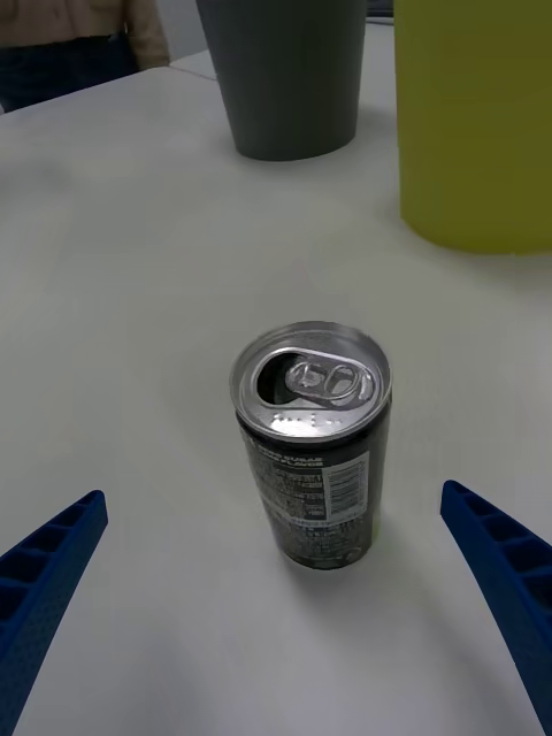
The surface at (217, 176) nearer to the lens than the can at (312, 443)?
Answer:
No
